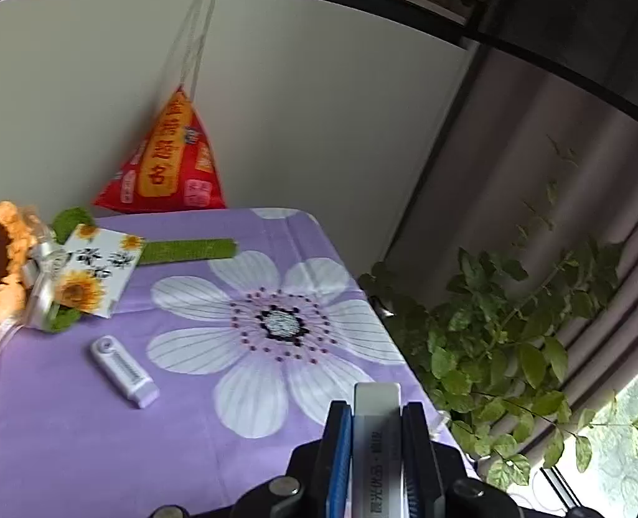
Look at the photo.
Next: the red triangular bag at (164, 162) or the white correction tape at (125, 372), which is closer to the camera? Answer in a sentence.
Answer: The white correction tape is nearer.
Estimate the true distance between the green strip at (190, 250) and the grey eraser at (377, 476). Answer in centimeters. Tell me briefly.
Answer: About 35.1 cm, straight-line.
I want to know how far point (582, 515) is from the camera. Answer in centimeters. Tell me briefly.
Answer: 5.3 cm, roughly.
